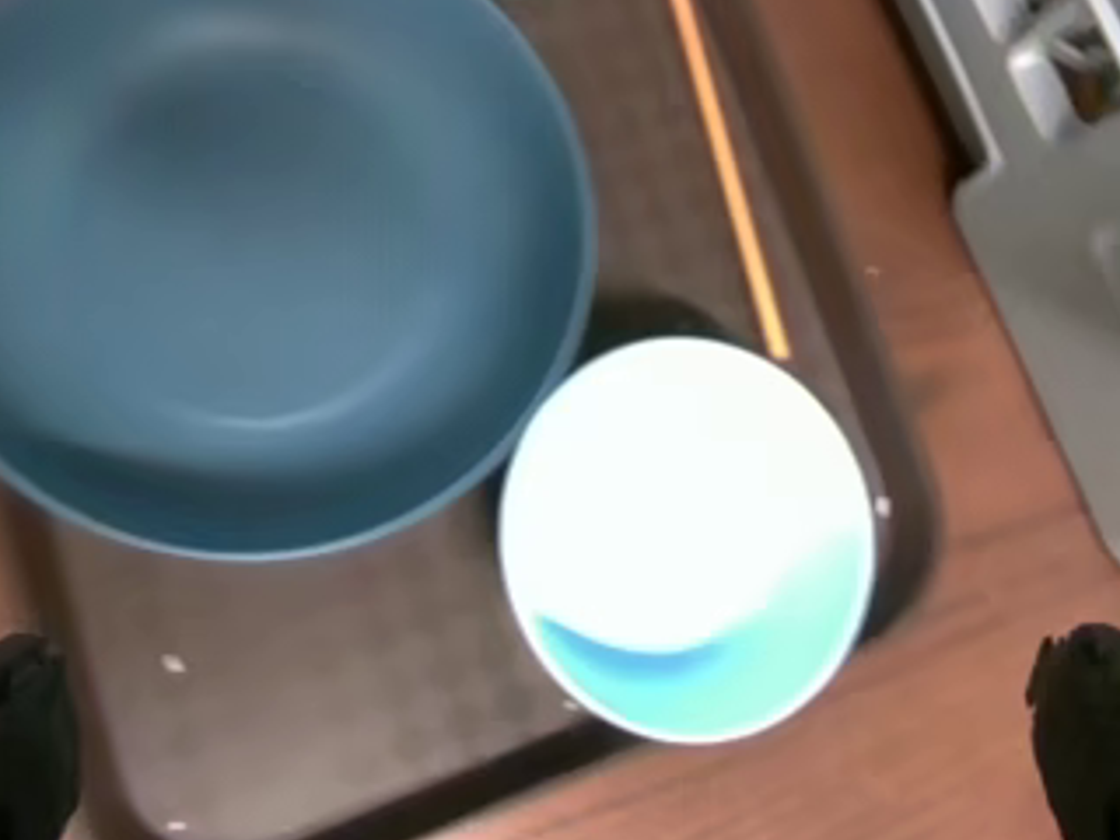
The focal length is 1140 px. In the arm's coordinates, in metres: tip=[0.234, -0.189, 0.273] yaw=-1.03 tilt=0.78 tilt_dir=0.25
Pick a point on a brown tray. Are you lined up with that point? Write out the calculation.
Brown tray: at (320, 694)
Spot straight below the gripper: (294, 635)
Offset right in the image ~ 0.009 m
Offset up in the image ~ -0.018 m
Image right, in the arm's axes = (cos(yaw), sin(yaw)) = (cos(-1.03), sin(-1.03)) = (0.515, -0.857)
Image up, in the arm's axes = (-sin(yaw), cos(yaw)) = (0.857, 0.515)
Move = offset right * image right + offset up * image up = 0.009 * (0.515, -0.857) + (-0.018) * (0.857, 0.515) = (-0.011, -0.017) m
New position = tip + move = (0.234, -0.189) + (-0.011, -0.017) = (0.223, -0.206) m
Length of the move = sqrt((-0.011)**2 + (-0.017)**2) = 0.02025 m
Lined up (within 0.02 m)? 0.02025 >= 0.02, so no
